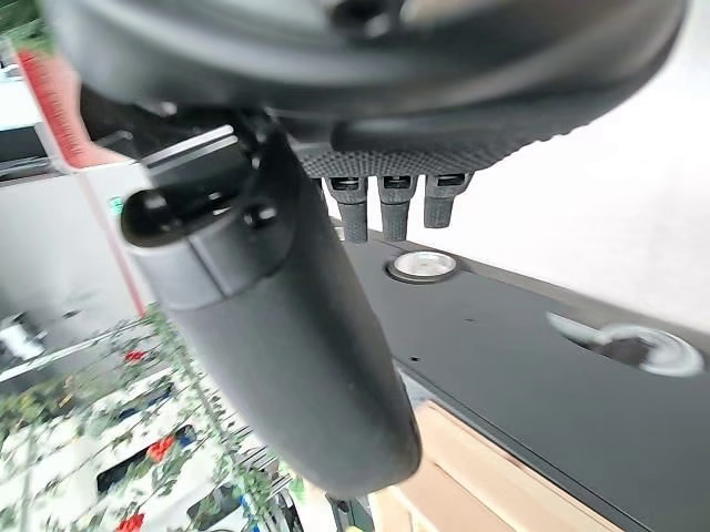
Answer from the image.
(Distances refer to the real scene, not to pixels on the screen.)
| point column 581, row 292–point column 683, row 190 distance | 9.4 inches |
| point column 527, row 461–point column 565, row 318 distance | 12.7 inches |
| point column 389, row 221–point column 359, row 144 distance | 3.5 inches |
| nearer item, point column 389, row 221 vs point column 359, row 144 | point column 359, row 144 |
